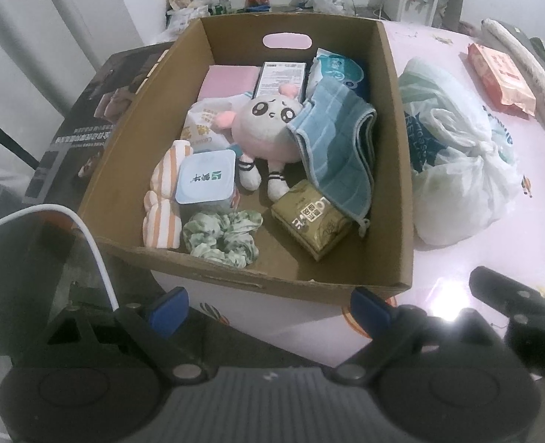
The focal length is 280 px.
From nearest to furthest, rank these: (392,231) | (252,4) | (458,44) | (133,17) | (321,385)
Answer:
(321,385) → (392,231) → (458,44) → (133,17) → (252,4)

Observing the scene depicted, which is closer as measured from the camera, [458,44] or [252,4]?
[458,44]

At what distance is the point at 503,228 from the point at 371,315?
12.89 inches

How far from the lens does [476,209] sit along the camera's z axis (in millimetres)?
227

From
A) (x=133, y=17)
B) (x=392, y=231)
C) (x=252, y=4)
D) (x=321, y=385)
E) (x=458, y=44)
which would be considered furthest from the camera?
(x=252, y=4)

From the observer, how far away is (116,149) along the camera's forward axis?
24.4cm

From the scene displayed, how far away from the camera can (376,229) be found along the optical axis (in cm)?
24.7

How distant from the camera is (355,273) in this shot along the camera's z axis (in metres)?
0.273

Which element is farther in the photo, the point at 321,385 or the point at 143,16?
the point at 143,16

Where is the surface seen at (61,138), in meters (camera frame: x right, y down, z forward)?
(-0.493, -0.196, 0.492)

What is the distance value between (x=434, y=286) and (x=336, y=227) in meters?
0.138

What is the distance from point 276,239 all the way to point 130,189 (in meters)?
0.168

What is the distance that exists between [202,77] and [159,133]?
14.3 centimetres

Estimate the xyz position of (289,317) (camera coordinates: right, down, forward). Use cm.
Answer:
(1.9, 10.3, 28.7)

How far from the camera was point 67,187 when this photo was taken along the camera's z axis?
430mm

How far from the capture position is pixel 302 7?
1354mm

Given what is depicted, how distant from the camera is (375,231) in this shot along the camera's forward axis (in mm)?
249

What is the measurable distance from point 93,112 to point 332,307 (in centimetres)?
62.5

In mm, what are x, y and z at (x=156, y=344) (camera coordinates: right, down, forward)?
(-34, 35, 70)

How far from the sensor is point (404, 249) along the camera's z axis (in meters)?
0.175

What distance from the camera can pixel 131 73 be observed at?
55.0 centimetres

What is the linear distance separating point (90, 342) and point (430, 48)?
0.683m

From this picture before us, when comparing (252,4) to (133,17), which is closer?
(133,17)
